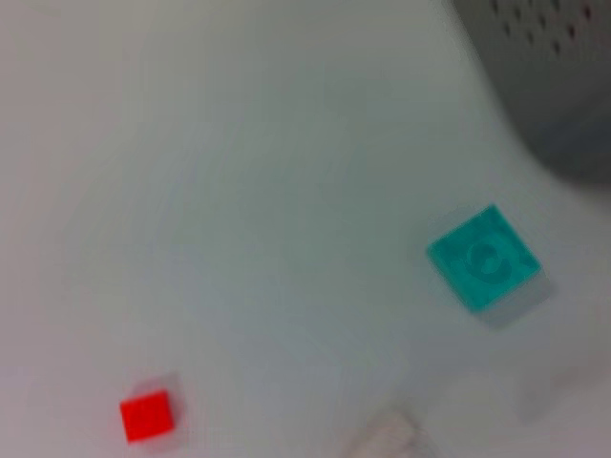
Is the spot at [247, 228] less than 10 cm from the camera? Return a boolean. false
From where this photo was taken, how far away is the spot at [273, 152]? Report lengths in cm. It's about 24.1 cm away.
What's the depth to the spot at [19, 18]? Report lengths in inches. That's 9.8 in.
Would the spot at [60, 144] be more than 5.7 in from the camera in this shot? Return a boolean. true
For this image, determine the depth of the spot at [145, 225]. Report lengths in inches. It's about 9.2 in away.
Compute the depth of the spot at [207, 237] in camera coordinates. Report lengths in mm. That's 233 mm.
